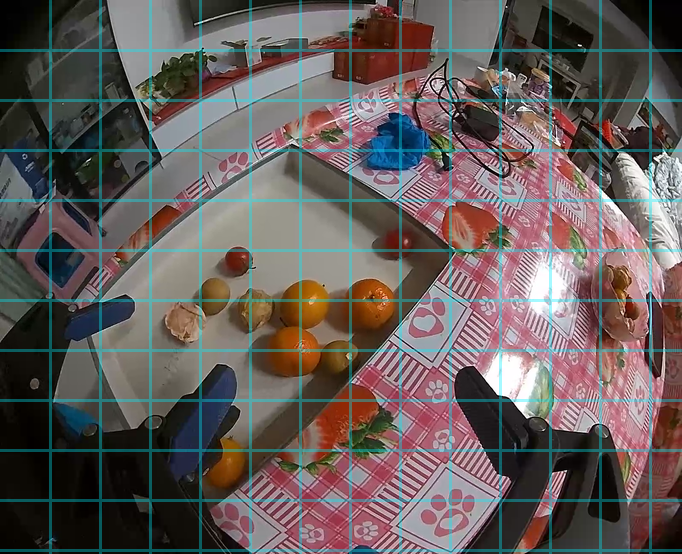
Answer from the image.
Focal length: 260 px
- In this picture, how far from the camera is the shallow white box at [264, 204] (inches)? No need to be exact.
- Roughly 10 in.
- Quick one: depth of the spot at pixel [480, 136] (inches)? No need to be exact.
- Roughly 14 in.
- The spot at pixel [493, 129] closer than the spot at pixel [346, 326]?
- Nope.
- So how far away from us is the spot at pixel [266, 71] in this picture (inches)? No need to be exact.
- Roughly 46 in.
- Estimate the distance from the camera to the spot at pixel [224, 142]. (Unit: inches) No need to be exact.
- Roughly 46 in.
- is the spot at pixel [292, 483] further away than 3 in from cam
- Yep.
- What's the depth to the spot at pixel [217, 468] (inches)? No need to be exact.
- Roughly 5 in.
